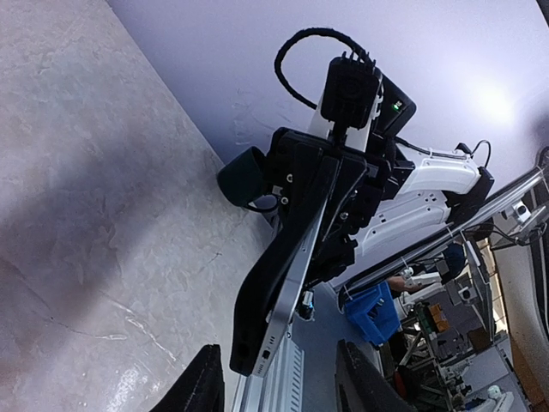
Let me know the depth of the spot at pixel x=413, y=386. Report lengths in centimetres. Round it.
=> 234 cm
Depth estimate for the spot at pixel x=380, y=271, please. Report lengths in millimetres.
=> 772 mm
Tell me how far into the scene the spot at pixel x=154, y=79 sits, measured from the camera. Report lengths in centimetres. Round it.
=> 54 cm
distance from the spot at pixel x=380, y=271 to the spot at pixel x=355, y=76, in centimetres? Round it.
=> 69 cm
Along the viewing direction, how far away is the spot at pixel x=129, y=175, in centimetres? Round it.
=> 34 cm
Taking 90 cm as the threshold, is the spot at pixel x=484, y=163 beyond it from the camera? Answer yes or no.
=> no
